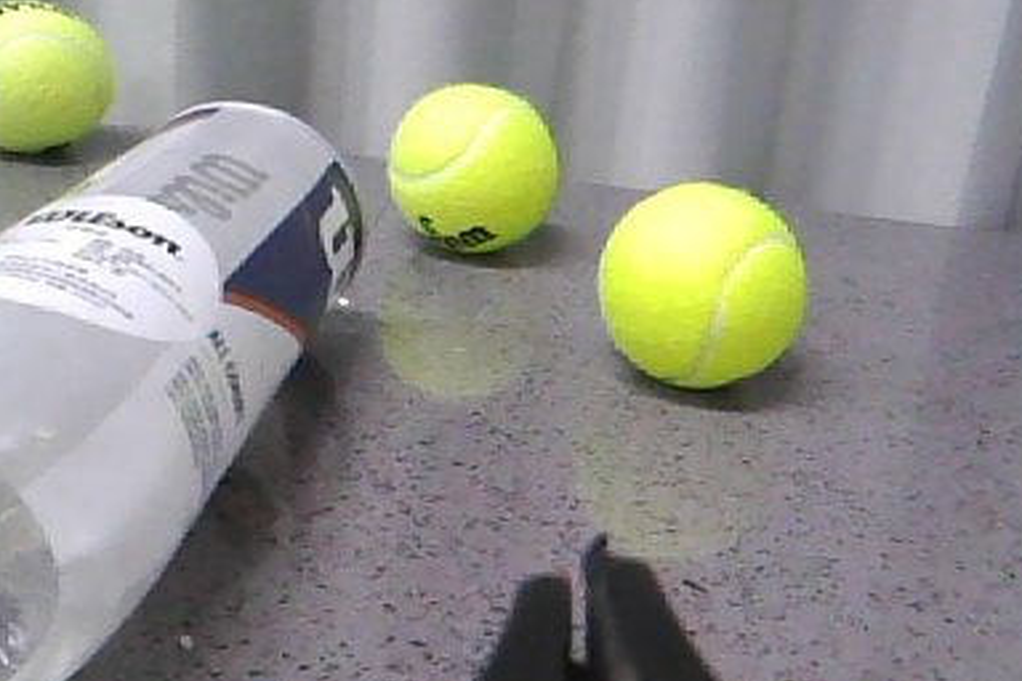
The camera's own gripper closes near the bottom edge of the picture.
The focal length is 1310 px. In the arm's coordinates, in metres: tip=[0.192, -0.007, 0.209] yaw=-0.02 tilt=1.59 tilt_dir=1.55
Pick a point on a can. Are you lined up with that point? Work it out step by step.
Can: at (121, 325)
Spot straight below the gripper: below the picture
Error right in the picture ≈ -0.091 m
Error up in the picture ≈ 0.144 m
Picture right, in the arm's axes = (cos(yaw), sin(yaw)) = (cos(-0.02), sin(-0.02)) = (1.000, -0.020)
Picture up, in the arm's axes = (-sin(yaw), cos(yaw)) = (0.020, 1.000)
Move = error right · picture right + error up · picture up = -0.091 · (1.000, -0.020) + 0.144 · (0.020, 1.000) = (-0.088, 0.146) m
New position = tip + move = (0.192, -0.007) + (-0.088, 0.146) = (0.104, 0.139) m
Distance to move = √((-0.088)² + 0.146²) = 0.170 m
Lined up (within 0.02 m)? 0.170 ≥ 0.02, so no
